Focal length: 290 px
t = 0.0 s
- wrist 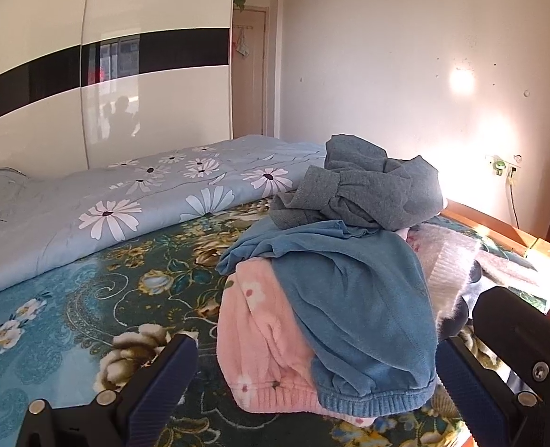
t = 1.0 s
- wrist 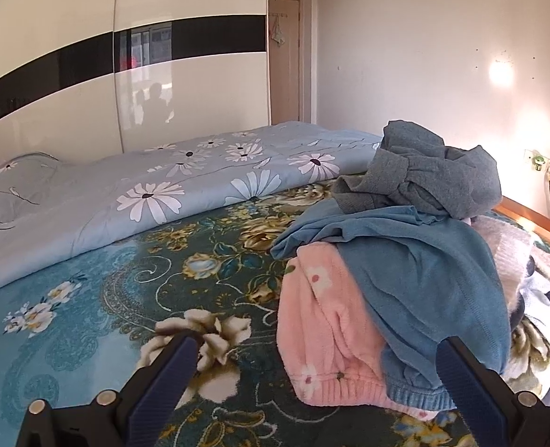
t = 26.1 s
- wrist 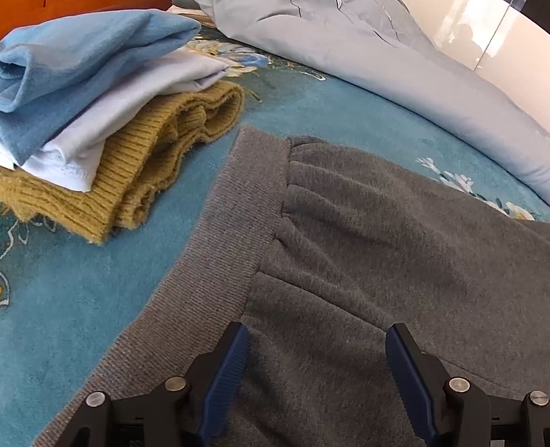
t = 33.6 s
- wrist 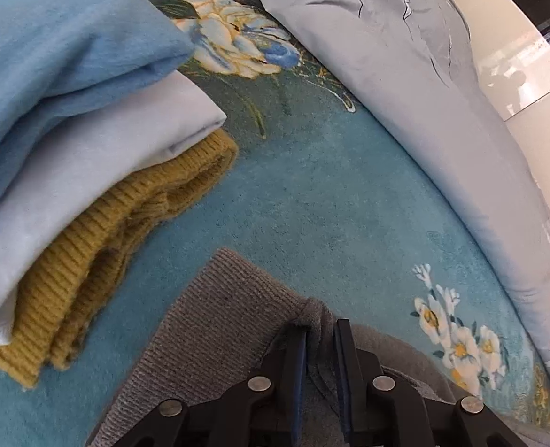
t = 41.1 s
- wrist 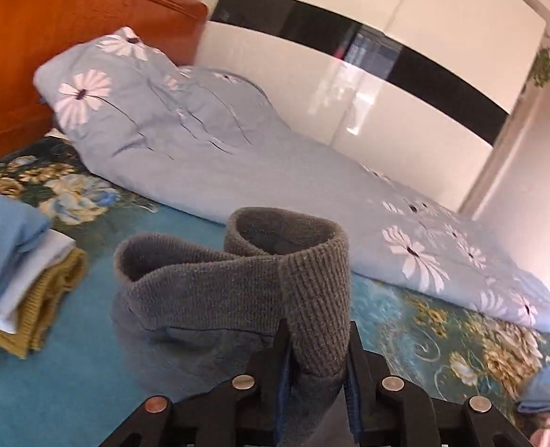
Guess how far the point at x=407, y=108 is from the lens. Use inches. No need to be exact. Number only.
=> 61
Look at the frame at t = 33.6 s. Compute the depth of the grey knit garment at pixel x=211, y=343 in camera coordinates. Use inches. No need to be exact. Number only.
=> 5
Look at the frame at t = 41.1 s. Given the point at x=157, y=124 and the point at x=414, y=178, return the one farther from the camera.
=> point at x=414, y=178
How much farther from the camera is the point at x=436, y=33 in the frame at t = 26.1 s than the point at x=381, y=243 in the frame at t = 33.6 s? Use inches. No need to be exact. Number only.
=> 35
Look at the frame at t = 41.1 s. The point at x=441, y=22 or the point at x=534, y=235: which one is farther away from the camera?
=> point at x=534, y=235
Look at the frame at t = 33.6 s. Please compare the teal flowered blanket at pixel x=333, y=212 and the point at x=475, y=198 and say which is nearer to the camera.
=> teal flowered blanket at pixel x=333, y=212
